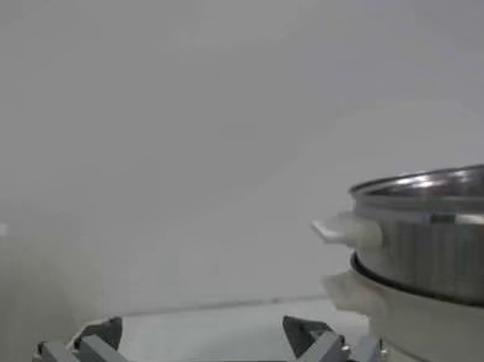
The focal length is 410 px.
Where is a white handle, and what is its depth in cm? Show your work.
Position in the image: (353, 231)
Endpoints: (313, 230), (380, 230)
Size in the image = 380 − 313 = 67 px
Real size ≈ 5.6 cm
Depth = focal length × real size / size in the image = 410 × 5.6 / 67 = 34.3 cm
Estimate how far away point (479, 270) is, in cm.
25.7
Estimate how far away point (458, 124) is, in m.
0.66
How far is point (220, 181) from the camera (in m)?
0.71
